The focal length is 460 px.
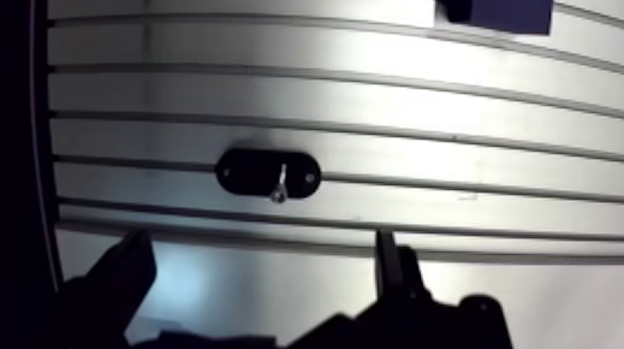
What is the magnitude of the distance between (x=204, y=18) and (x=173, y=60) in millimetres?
51

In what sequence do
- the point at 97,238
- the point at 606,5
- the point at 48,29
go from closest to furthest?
the point at 606,5 → the point at 48,29 → the point at 97,238

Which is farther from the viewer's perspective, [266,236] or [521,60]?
[266,236]

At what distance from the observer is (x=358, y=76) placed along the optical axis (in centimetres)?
43.6

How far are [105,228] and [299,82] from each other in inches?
10.75

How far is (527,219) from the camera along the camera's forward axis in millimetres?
466

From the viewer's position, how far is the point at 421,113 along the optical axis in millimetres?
438

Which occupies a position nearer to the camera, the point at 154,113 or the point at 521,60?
the point at 521,60

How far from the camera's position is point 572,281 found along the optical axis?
18.72 inches

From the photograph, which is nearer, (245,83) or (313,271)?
(245,83)

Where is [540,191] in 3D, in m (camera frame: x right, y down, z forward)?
(0.249, 0.018, 0.460)

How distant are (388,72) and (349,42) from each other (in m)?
0.05

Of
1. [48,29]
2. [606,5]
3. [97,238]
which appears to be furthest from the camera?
[97,238]

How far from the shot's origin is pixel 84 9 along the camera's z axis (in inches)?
16.39

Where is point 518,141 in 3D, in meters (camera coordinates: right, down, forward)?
(0.215, -0.036, 0.446)

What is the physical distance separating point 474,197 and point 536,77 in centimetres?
14.3

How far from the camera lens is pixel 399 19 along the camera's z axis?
412 mm

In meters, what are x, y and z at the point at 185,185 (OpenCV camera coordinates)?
(-0.132, 0.011, 0.469)

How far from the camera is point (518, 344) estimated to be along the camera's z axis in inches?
19.83

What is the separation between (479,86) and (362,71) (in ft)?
0.38

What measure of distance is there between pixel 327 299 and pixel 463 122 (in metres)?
0.24

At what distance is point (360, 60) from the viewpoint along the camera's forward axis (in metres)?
0.42

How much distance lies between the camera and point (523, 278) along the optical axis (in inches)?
18.76
